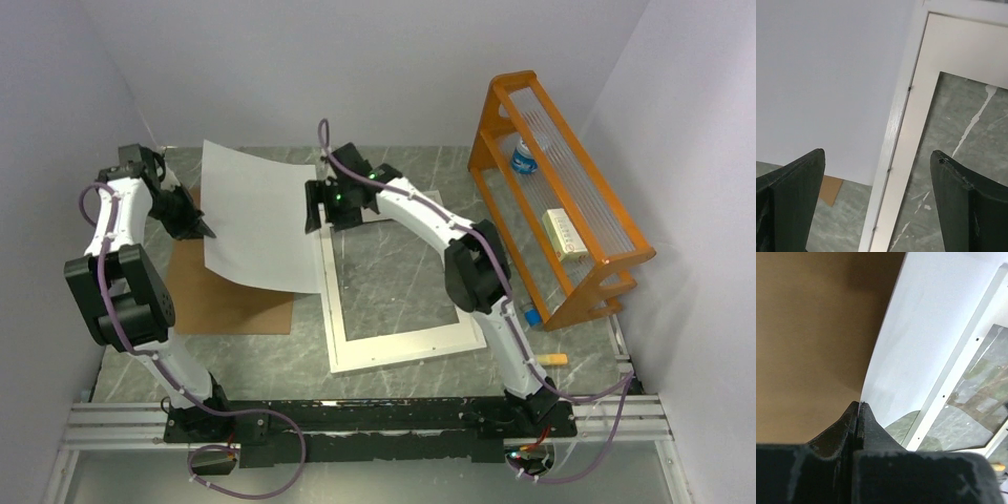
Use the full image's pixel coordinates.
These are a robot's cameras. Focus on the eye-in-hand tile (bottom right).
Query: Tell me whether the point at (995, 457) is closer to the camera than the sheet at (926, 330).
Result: No
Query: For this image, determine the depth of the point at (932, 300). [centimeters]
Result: Roughly 28.0 centimetres from the viewpoint.
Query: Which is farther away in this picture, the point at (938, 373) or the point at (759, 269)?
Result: The farther one is the point at (938, 373).
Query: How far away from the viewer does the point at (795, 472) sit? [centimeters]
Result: Estimated at 3.1 centimetres.
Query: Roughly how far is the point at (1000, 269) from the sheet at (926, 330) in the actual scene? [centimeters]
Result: Somewhere around 12.4 centimetres.
